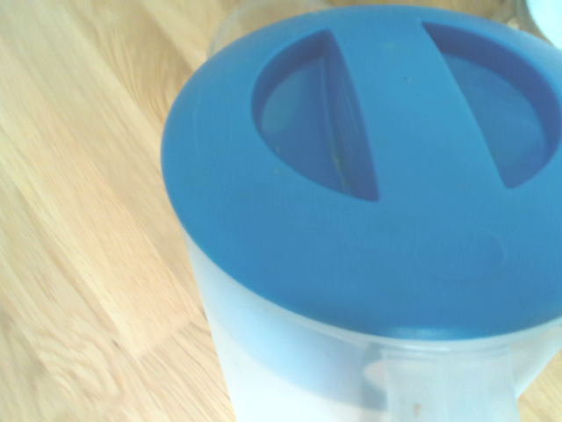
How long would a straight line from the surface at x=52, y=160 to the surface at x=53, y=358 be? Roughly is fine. 14 cm
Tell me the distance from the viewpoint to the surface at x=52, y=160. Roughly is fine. 40 cm
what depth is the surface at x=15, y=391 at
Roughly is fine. 37 cm
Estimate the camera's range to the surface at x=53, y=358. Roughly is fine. 37 cm
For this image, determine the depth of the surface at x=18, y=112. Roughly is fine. 40 cm
